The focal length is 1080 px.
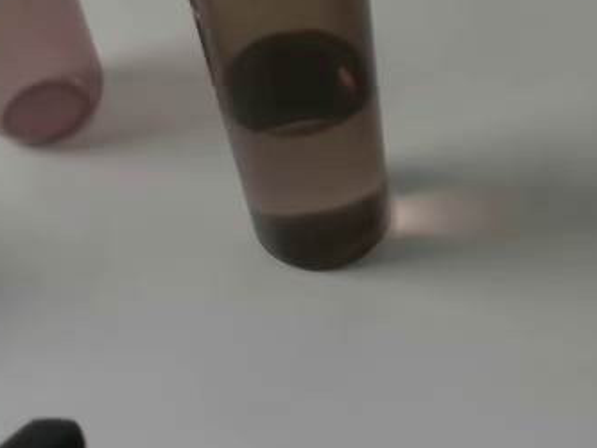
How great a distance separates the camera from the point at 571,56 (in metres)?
0.51

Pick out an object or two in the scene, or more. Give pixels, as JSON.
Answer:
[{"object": "bottle", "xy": [282, 65]}]

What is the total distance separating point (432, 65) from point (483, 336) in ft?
0.52

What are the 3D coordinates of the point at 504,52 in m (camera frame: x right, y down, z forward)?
(0.100, -0.083, 0.517)

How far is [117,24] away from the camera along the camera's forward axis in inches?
22.38

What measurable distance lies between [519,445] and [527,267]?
0.263 ft

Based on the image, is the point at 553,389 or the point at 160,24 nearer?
the point at 553,389

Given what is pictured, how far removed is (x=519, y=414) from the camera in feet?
1.29

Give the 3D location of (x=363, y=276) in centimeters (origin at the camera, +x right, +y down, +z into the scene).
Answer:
(2.6, 2.2, 44.4)

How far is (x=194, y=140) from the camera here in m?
0.51

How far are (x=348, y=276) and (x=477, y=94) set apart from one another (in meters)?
0.12

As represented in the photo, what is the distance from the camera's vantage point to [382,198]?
17.06 inches

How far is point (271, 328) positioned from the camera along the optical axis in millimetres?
435

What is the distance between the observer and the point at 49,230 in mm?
486

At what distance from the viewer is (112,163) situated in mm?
506

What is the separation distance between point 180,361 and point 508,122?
182 millimetres

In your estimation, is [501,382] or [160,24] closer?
[501,382]
